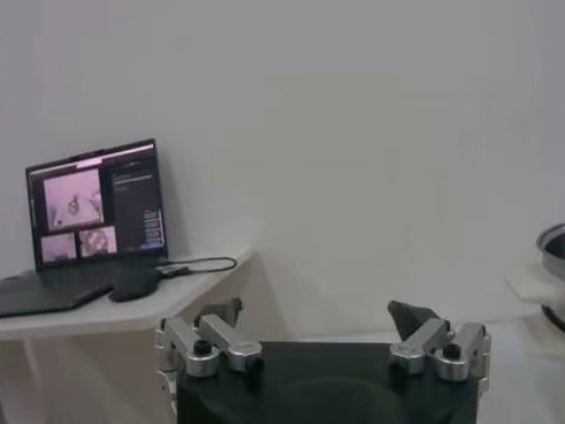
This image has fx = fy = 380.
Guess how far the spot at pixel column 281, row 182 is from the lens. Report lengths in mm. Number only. 767
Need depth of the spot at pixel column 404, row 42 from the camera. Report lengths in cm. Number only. 68.0
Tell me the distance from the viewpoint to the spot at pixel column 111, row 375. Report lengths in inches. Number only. 36.6
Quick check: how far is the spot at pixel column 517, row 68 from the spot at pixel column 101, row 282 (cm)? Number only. 78.9
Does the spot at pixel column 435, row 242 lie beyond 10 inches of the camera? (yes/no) yes
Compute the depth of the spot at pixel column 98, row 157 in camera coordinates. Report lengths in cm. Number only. 86.3
